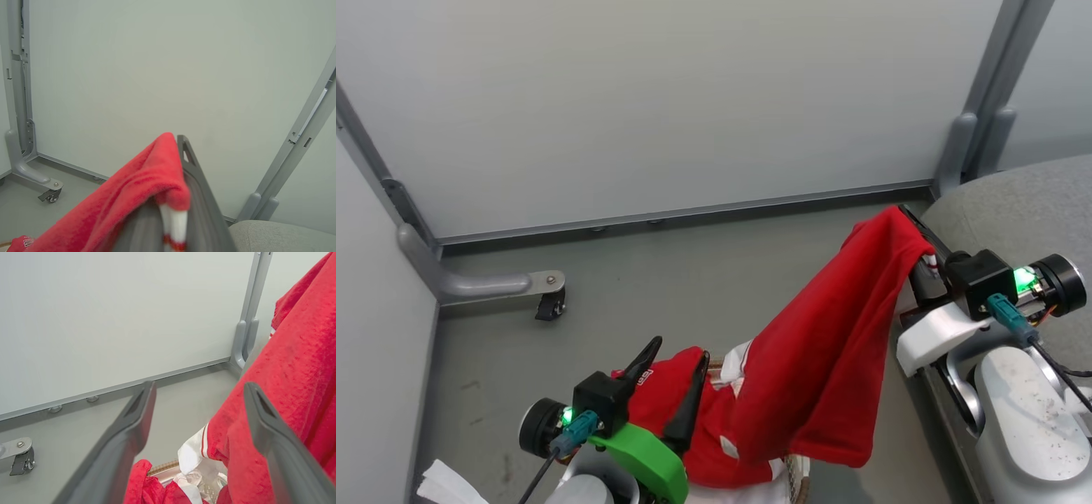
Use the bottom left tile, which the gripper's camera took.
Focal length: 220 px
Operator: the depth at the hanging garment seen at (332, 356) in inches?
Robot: About 6.0 inches
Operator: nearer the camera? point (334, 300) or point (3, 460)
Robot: Point (334, 300)
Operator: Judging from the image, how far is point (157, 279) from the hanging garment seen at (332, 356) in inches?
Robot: About 20.9 inches
